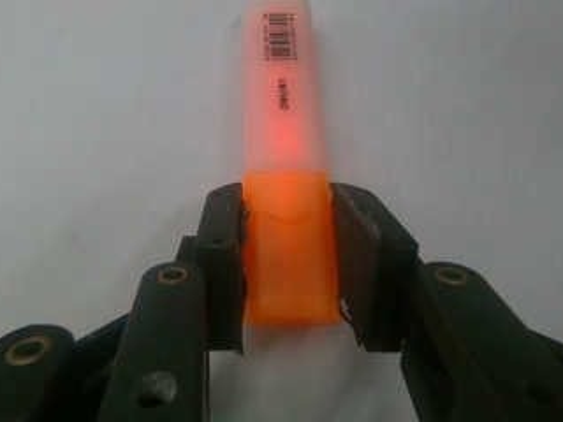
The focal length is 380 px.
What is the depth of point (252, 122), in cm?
9.9
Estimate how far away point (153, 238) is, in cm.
11.4
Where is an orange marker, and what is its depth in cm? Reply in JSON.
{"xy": [291, 250], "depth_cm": 8.5}
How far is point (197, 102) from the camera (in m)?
0.137
